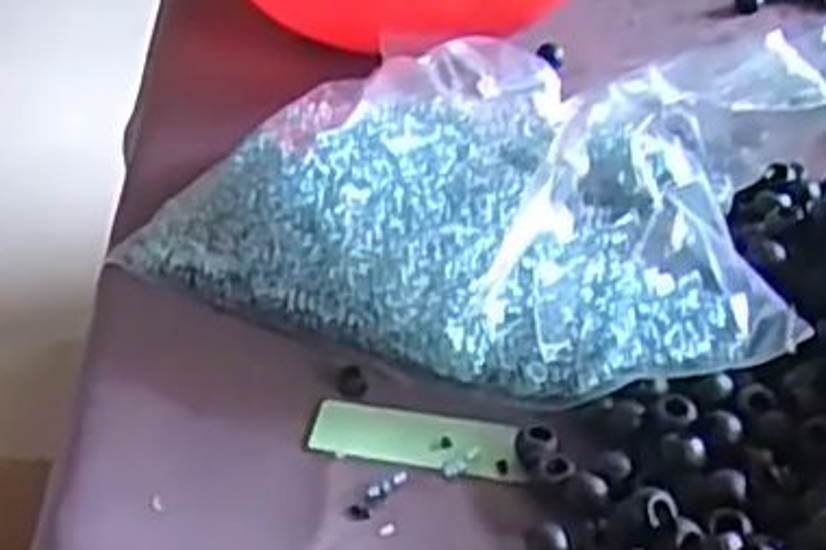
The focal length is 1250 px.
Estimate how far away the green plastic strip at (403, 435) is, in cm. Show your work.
Opposite edges: (309, 430), (519, 460)
Physical size ~ 7.7 cm
Apparent size = sqrt((519 - 309)**2 + (460 - 430)**2) = 212 px
Depth = focal length * physical size / apparent size = 1250 * 7.7 / 212 = 45.4 cm
